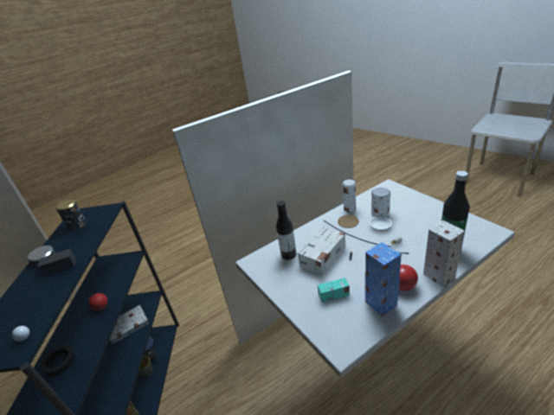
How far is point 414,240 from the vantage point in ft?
4.224

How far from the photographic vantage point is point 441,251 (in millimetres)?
1036

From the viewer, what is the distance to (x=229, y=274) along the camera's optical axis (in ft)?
5.446

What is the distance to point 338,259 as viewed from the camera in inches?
49.54

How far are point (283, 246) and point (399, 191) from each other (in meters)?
0.640

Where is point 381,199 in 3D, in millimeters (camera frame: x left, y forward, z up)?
(-402, 1363, 32)

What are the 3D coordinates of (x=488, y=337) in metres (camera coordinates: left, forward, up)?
(-1.042, 1.743, -0.642)

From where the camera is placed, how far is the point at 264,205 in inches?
63.52

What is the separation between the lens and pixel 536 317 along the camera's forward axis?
5.899 ft

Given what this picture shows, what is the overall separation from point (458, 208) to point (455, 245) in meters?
0.132

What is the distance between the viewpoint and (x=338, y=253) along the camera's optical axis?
1.270 metres

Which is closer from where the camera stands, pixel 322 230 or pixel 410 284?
pixel 410 284

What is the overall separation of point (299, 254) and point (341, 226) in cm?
27.9

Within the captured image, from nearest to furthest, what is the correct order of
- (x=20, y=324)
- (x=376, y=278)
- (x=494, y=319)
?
(x=376, y=278) < (x=20, y=324) < (x=494, y=319)

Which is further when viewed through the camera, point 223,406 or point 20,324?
point 223,406

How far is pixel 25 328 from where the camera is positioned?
3.255ft

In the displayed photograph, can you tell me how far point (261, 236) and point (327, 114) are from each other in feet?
2.107
